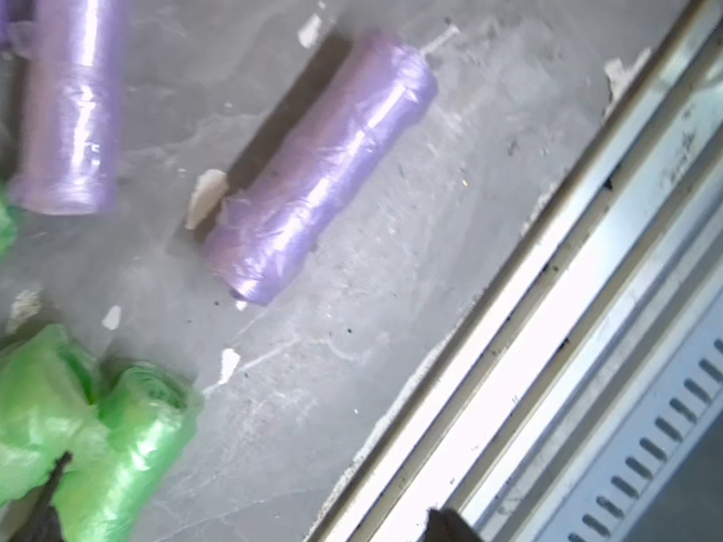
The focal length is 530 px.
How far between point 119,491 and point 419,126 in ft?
0.608

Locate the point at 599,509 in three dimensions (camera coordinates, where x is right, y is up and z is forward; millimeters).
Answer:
(110, -108, 297)

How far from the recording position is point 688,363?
296 mm

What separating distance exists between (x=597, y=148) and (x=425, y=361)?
0.386 feet

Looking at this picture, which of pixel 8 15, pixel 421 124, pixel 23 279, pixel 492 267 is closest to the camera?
pixel 8 15

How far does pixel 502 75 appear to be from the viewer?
244mm

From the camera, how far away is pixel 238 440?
0.777 ft

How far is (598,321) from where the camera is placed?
0.279m

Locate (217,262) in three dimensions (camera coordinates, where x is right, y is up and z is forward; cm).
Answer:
(-5.4, 0.3, 18.8)

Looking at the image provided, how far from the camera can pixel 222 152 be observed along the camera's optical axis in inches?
8.29

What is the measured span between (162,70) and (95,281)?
0.285 ft

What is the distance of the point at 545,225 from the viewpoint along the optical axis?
26.4 centimetres

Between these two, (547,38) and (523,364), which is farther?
(523,364)

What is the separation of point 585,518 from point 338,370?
0.472ft

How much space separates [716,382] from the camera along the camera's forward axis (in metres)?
0.303

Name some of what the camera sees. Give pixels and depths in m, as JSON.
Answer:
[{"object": "lone lilac roll", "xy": [318, 167], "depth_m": 0.192}]

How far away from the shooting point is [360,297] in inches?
9.55

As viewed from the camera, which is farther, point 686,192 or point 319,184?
point 686,192
